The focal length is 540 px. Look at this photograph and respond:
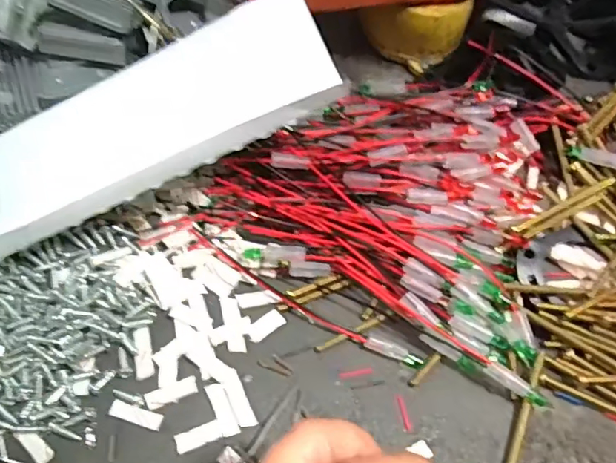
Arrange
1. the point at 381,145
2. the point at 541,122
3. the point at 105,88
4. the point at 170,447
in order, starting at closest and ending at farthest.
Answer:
the point at 170,447, the point at 105,88, the point at 381,145, the point at 541,122

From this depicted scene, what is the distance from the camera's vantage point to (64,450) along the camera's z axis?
203 millimetres

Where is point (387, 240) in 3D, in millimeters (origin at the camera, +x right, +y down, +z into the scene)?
(35, 5, 251)

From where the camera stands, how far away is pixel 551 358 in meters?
0.252

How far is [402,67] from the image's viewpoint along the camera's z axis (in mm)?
326

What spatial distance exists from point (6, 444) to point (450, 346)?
19.1 cm

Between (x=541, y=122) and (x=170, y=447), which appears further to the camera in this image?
(x=541, y=122)

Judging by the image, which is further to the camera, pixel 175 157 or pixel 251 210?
pixel 251 210

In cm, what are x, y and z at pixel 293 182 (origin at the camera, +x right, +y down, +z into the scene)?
(-0.8, -2.4, 26.7)

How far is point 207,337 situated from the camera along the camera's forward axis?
9.22 inches

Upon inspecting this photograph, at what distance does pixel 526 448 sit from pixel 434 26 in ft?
0.706

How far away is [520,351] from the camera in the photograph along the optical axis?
0.808 feet

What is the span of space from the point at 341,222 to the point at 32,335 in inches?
5.77

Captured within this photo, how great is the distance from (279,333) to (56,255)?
0.111 m

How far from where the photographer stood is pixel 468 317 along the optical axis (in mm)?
246

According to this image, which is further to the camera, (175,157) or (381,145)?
(381,145)

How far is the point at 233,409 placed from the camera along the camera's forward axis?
220 millimetres

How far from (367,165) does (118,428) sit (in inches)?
6.57

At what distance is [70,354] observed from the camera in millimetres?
219

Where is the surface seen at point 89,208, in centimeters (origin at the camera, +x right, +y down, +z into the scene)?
(-9.4, -1.0, 22.4)

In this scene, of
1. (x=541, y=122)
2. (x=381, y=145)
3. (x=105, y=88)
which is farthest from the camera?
(x=541, y=122)

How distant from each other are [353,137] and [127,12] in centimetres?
13.0

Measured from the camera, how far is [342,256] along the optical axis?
0.254 m
